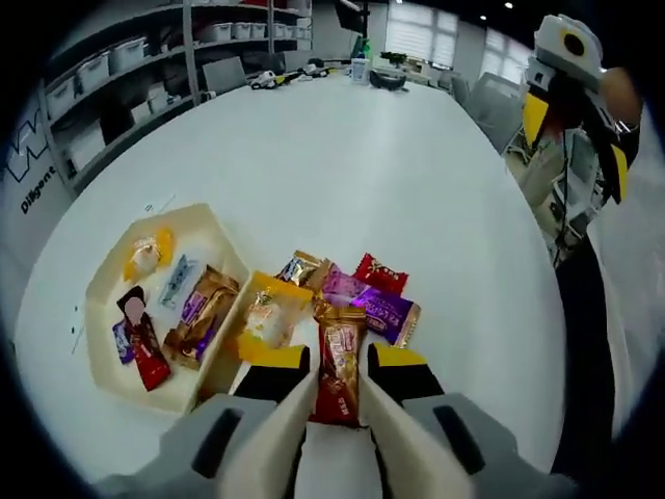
Compute the depth of the spot at [421, 246] in camera coordinates. Measure in m. -> 0.211 m
Camera-to-spot at [399, 405] range in m? -> 0.052 m
Need depth of the spot at [311, 231] from the camera. Measure in m. -> 0.218 m
How far does the camera sit from the spot at [174, 189] in m? -> 0.267 m
Figure out whether the spot at [167, 248] or the spot at [416, 182] is nearer the camera. -> the spot at [167, 248]
